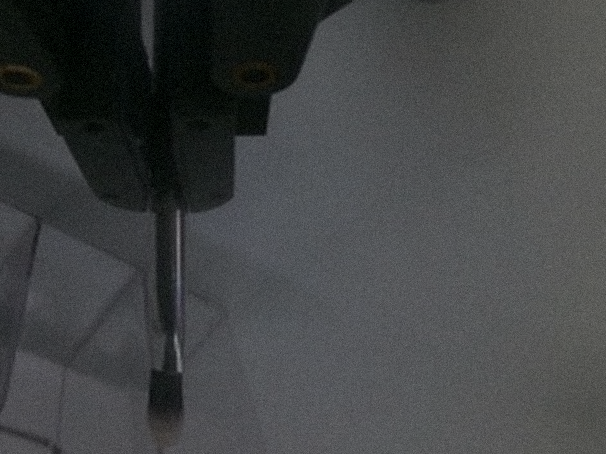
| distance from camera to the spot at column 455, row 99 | 198 mm |
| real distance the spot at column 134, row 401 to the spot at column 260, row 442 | 46 mm |
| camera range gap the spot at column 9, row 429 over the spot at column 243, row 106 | 24 mm |
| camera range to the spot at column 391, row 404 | 281 mm |
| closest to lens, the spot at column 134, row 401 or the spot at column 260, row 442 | the spot at column 134, row 401 |
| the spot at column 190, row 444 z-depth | 147 mm |
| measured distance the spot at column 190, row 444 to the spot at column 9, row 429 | 51 mm |
